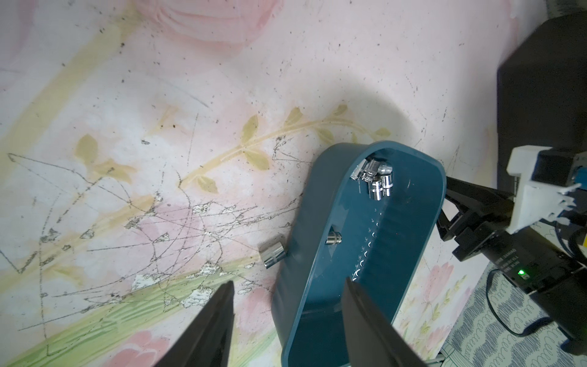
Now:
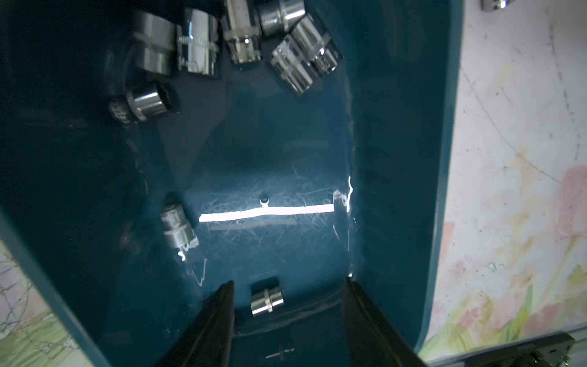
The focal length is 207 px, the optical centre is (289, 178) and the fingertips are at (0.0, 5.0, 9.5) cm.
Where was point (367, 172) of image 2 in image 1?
[381, 242]
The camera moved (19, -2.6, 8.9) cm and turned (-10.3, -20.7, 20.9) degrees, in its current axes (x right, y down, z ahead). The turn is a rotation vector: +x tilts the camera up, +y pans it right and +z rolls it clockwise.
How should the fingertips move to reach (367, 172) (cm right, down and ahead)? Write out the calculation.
Match in image 1: (381, 242)
Lens distortion: small
Corrected for the turn = (381, 242) rotated by (10.3, 20.7, -20.9) degrees = (504, 154)
Parallax in x = 504 - 367 = 137 px
Pixels from centre = 504 - 289 = 215 px
Depth = (focal length * move right - pixels from centre * move ahead) / parallax = (207 * 19 - 215 * 8.9) / 137 = (3933 - 1913.5) / 137 = 2019.5 / 137 = 14.7 cm
Right of the camera = (x - centre x) * depth / focal length = (367 - 289) * 14.7 / 207 = 5.5 cm
Down from the camera = (y - centre y) * depth / focal length = (172 - 178) * 14.7 / 207 = -0.4 cm
From the fingertips = (right, down, depth) - fingertips = (5.5, -0.4, 14.7) - (0.0, 5.0, 9.5) = (5.5, -5.4, 5.2) cm
Between the fingers? no
